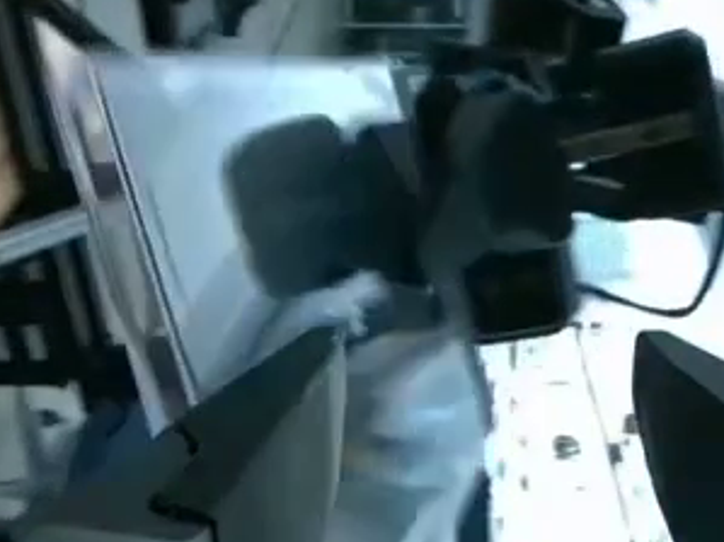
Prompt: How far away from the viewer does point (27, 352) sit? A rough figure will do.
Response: about 86 cm

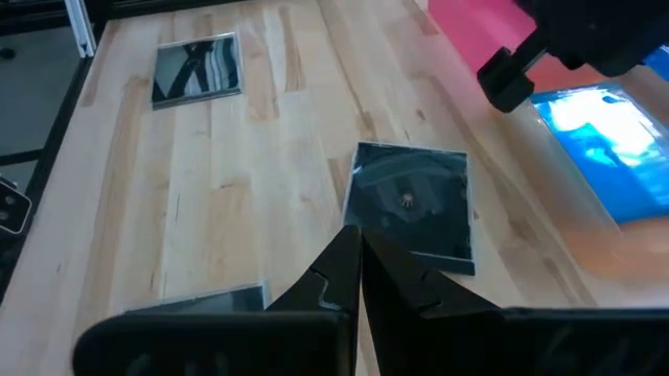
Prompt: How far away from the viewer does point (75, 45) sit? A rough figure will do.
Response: about 56 cm

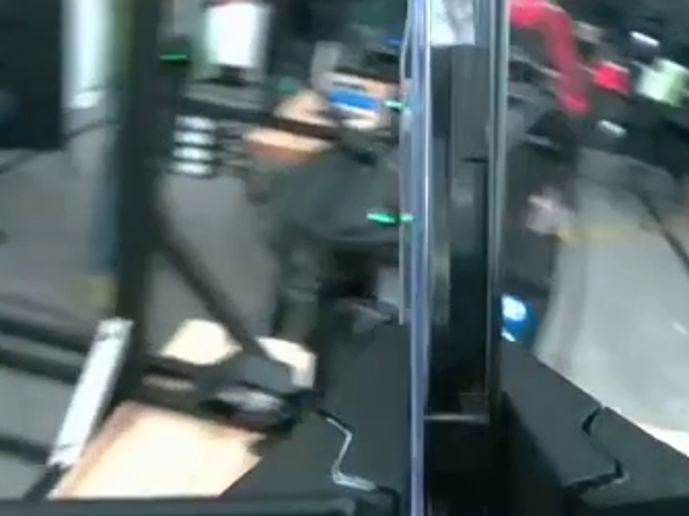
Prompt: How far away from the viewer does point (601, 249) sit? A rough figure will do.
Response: about 365 cm

